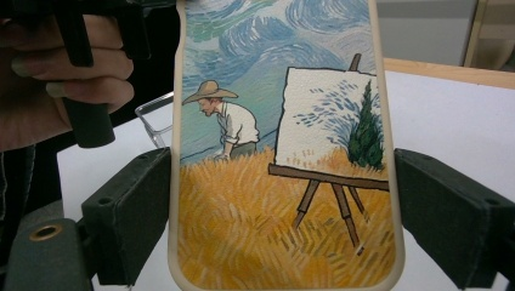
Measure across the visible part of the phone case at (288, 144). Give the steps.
True size ≈ 7.3 cm
Edges: (173, 144), (391, 144)
Size in pixels = 391 - 173 = 218 px
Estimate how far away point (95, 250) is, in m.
0.060
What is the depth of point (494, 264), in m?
0.061
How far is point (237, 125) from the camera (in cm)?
8.9
